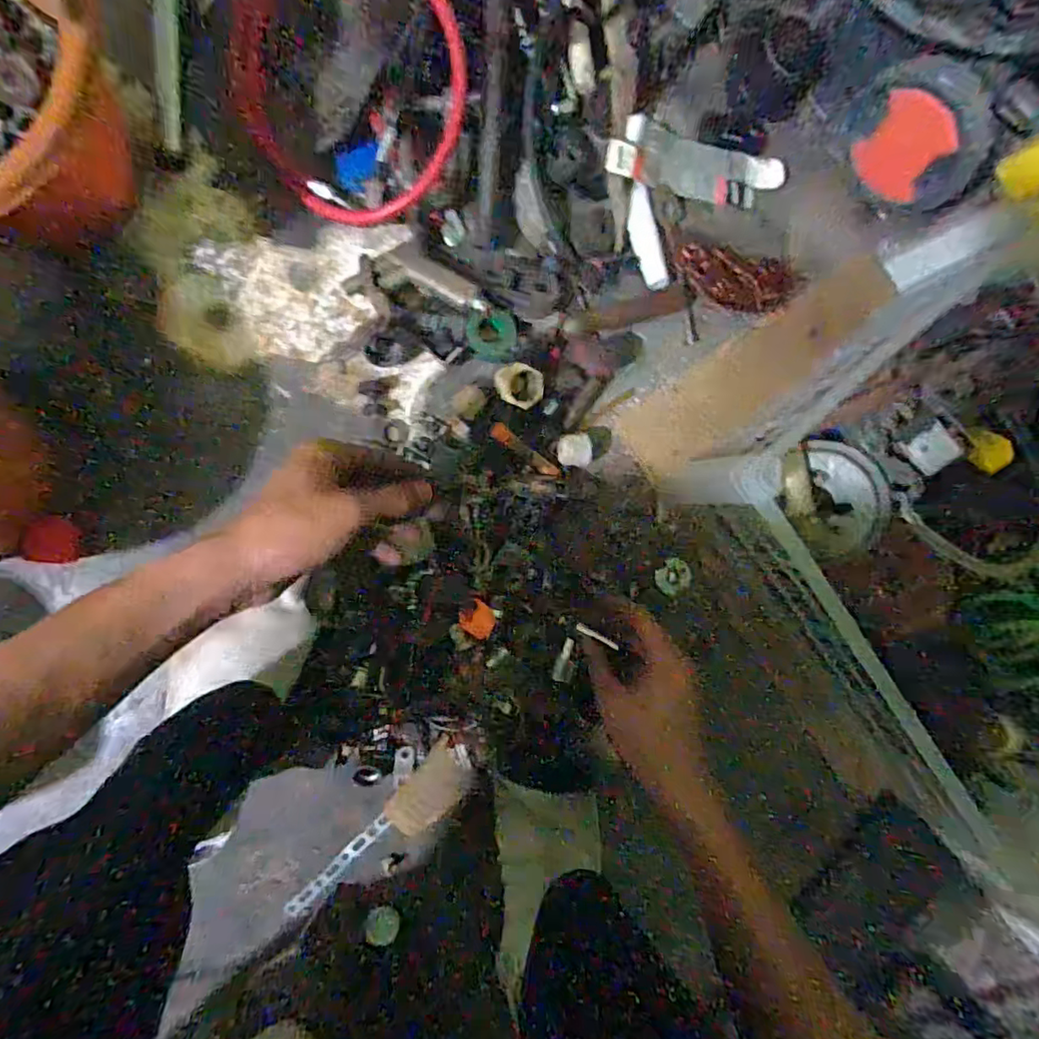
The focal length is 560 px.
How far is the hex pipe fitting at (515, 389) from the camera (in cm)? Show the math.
Edges: (493, 386), (544, 386)
Actual size ≈ 4.4 cm
Apparent size = 544 - 493 = 51 px
Distance = focal length * actual size / apparent size = 560 * 4.4 / 51 = 48.3 cm
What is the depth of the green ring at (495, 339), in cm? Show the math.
Edges: (465, 335), (518, 335)
Actual size ≈ 4.7 cm
Apparent size = 518 - 465 = 53 px
Distance = focal length * actual size / apparent size = 560 * 4.7 / 53 = 49.7 cm
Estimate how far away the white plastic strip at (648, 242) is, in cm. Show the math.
Edges: (634, 182), (661, 289)
Actual size ≈ 10.2 cm
Apparent size = sqrt((661 - 634)^2 + (289 - 182)^2) = 110 px
Distance = focal length * actual size / apparent size = 560 * 10.2 / 110 = 51.9 cm
